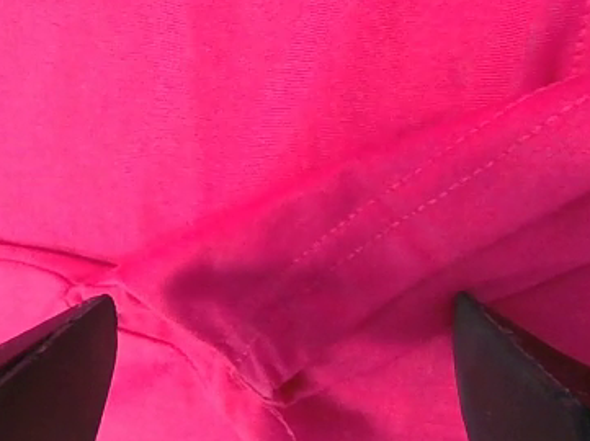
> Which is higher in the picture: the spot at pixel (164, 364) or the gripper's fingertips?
the gripper's fingertips
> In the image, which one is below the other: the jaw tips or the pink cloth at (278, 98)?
the jaw tips
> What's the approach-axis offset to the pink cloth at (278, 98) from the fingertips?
around 3.8 centimetres
